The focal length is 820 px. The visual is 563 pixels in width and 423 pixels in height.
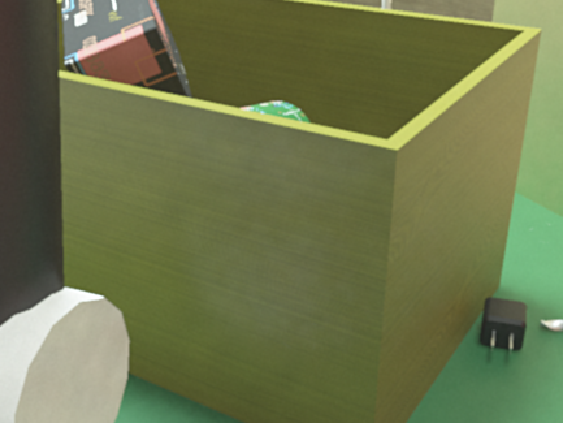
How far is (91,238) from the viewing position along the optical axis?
55.9 cm

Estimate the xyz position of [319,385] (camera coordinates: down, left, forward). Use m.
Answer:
(0.107, -0.023, 0.503)

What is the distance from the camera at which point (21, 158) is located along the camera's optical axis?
335 millimetres

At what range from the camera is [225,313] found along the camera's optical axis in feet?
1.705

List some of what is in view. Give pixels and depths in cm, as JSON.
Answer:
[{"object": "box", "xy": [121, 34], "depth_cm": 52.9}, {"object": "plug", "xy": [503, 324], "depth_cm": 61.9}]

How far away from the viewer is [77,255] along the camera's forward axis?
574 millimetres

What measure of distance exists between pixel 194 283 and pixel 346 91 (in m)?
0.256

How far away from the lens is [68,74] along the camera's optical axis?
1.693 feet

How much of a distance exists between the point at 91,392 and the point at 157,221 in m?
0.153

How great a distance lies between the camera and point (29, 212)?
34.5cm

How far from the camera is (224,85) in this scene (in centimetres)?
76.5

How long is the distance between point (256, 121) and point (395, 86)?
0.847 feet

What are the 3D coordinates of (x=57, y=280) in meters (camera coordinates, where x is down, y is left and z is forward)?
(0.032, 0.104, 0.374)

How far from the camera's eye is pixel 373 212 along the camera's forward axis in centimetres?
43.3
